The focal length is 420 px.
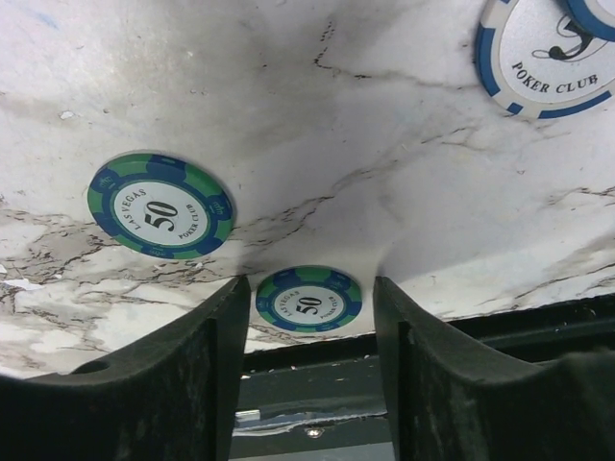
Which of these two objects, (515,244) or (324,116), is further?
(515,244)

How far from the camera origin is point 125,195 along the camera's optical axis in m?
0.118

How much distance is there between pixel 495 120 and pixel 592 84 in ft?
0.070

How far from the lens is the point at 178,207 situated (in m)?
0.121

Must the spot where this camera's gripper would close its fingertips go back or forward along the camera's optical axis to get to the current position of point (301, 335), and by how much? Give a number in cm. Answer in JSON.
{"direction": "forward", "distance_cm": 3.1}

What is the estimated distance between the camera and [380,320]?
126 mm

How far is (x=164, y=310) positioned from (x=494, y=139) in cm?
13.2

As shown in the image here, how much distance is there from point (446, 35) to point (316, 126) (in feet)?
0.116

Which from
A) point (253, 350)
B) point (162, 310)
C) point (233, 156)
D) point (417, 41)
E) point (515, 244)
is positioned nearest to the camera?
point (417, 41)

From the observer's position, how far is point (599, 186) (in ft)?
0.379

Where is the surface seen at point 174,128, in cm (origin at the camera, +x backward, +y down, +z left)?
(-10.4, -2.5, 3.3)

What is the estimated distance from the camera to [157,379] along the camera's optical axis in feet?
0.224

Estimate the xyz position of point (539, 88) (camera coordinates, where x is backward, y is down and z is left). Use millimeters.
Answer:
(-91, -32, -52)

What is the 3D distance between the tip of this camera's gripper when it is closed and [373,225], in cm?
3.5

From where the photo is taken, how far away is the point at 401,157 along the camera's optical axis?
0.359 ft

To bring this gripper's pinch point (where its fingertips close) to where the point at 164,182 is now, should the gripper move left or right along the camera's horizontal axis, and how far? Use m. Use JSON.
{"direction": "left", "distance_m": 0.041}

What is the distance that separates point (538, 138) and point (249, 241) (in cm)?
8.8

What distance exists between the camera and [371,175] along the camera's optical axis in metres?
0.114

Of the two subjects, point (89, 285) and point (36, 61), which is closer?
point (36, 61)

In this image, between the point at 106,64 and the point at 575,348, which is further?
the point at 575,348

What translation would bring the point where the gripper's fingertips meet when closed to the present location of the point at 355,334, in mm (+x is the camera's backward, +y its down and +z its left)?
(-29, 25, -18)

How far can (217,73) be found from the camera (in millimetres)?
93

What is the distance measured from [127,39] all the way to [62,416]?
7.4cm

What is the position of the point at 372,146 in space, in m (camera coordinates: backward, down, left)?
(-0.107, -0.022, -0.017)

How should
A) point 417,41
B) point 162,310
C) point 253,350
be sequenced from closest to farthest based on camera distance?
point 417,41 < point 162,310 < point 253,350

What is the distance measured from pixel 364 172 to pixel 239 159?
0.110 feet

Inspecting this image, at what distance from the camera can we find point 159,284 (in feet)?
0.502
